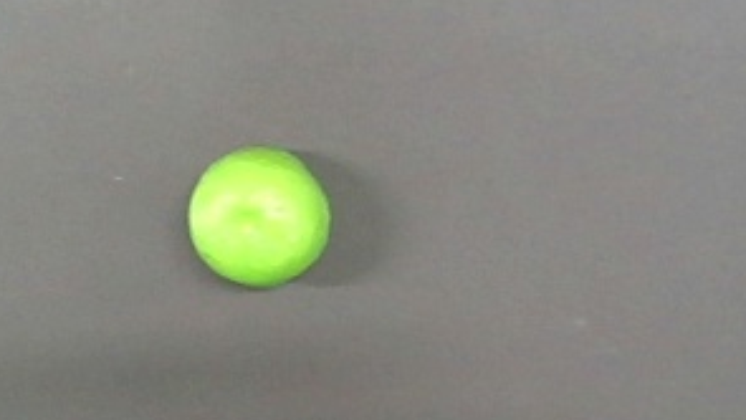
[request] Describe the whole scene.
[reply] A single bright green, round object that looks like an apple or a lime sits on a plain grey surface, left of the centre. It casts a soft shadow to its right, and the rest of the surface is almost bare.
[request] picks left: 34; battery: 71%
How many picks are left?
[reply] 34 picks
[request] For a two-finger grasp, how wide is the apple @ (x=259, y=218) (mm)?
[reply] 79
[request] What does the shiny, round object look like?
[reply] A green fruit, like an apple or lime
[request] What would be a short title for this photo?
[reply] Green Fruit on Grey
